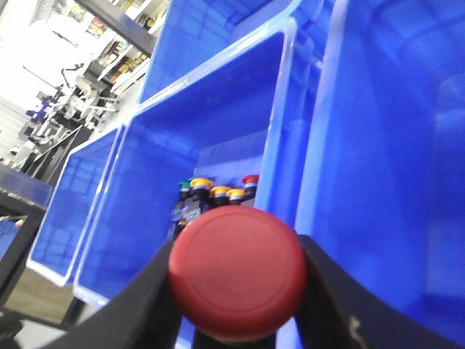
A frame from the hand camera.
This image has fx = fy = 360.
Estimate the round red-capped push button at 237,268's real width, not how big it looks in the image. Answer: 36mm
